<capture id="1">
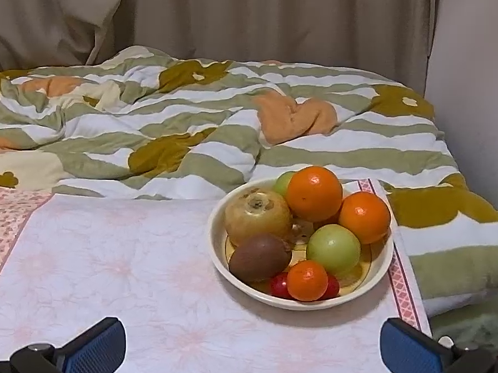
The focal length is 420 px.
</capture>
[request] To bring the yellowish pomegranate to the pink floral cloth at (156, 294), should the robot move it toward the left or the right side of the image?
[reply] Left
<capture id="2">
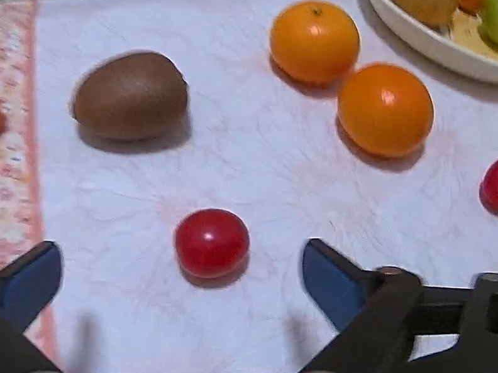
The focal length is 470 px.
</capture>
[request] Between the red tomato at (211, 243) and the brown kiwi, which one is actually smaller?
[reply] The red tomato
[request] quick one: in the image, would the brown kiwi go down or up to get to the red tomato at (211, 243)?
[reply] Down
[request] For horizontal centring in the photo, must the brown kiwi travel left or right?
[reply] Right
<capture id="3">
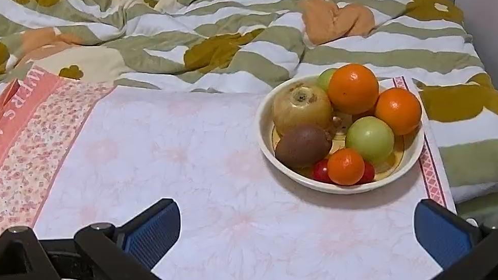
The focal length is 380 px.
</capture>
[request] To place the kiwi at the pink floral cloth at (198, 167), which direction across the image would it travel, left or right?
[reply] Left
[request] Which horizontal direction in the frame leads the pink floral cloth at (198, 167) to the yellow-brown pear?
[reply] Right
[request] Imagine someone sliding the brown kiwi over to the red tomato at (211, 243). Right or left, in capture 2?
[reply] Right
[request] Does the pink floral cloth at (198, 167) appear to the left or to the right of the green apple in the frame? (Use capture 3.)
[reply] Left
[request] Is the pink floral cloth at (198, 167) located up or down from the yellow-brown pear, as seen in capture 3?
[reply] Down
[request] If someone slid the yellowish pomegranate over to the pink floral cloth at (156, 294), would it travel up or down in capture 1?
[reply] Down
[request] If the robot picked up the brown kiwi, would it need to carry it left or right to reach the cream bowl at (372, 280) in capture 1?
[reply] Right
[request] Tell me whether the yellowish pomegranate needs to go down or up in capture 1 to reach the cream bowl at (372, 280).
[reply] Down
